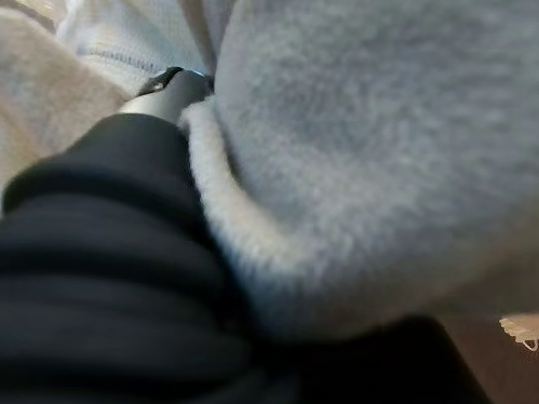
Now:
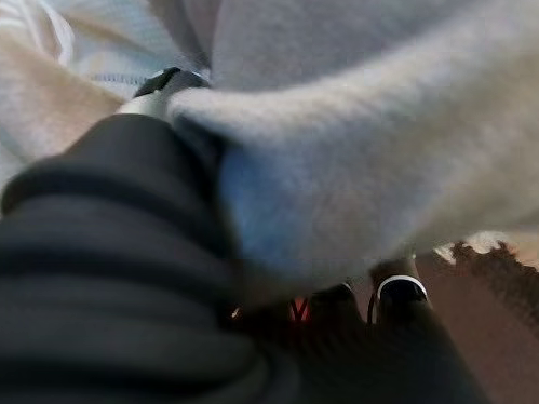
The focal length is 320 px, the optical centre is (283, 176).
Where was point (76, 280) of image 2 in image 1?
on the gripper
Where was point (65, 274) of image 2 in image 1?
on the gripper
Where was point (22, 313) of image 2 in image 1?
on the gripper
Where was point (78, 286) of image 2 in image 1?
on the gripper
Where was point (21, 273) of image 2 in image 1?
on the gripper
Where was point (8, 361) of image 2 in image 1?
on the gripper
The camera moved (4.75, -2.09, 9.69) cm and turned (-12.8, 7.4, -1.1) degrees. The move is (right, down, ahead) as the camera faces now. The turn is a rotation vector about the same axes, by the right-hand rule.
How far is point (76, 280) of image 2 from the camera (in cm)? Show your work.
In image 1: it moves with the camera, so can't triangulate
Estimated depth ≈ 4.6 cm
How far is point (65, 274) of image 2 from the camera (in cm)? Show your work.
In image 1: it moves with the camera, so can't triangulate
Estimated depth ≈ 4.5 cm
